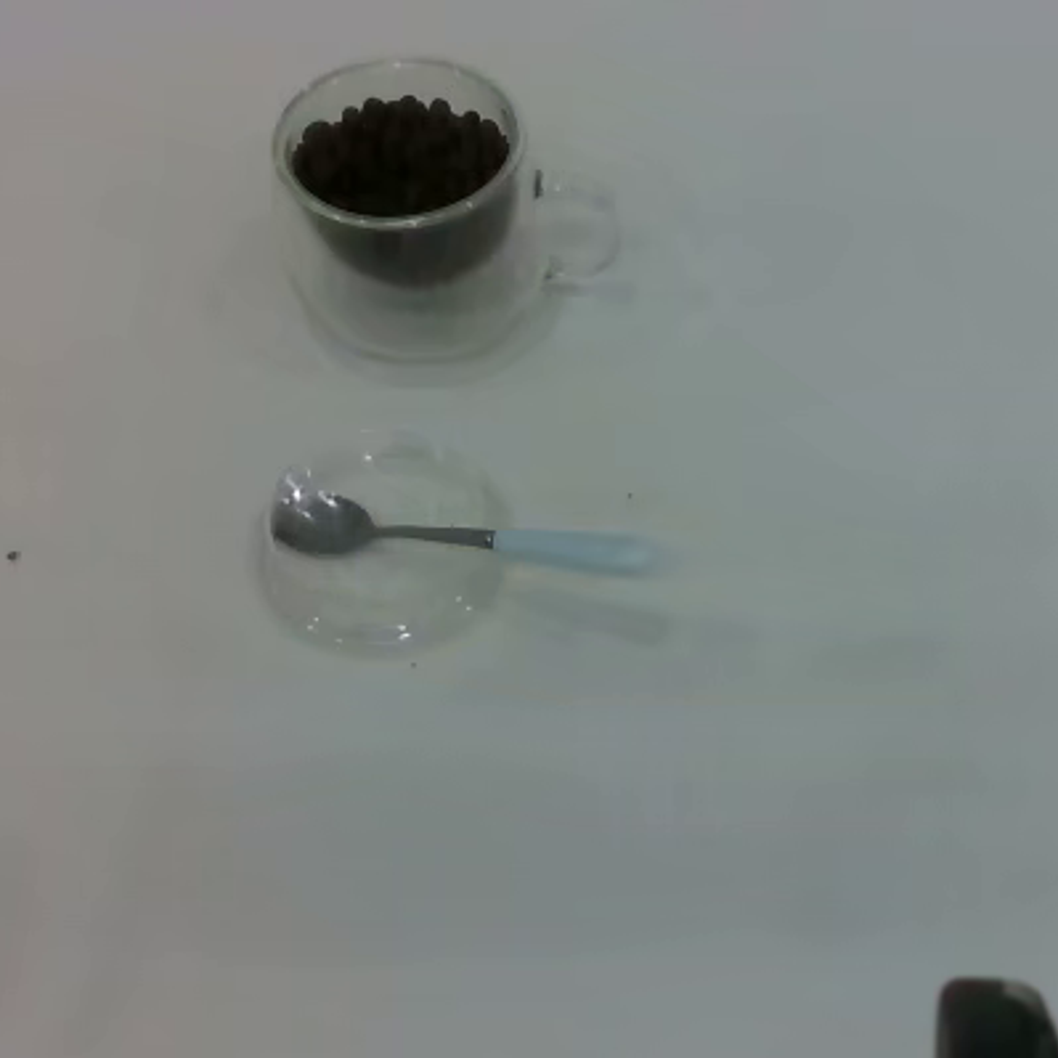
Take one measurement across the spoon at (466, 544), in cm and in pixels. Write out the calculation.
Real span ≈ 13.0 cm
Edges: (274, 516), (644, 571)
Span in the image = √((644 − 274)² + (571 − 516)²) = 374 px
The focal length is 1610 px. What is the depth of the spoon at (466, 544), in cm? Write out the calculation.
Distance from the camera = focal length × real span / span in the image = 1610 × 13.0 / 374 = 56.0 cm
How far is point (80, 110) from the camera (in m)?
0.682
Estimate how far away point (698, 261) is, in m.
0.644
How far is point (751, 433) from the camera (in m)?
0.598
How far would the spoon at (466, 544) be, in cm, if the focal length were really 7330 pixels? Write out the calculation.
Distance from the camera = focal length × real span / span in the image = 7330 × 13.0 / 374 = 254.8 cm
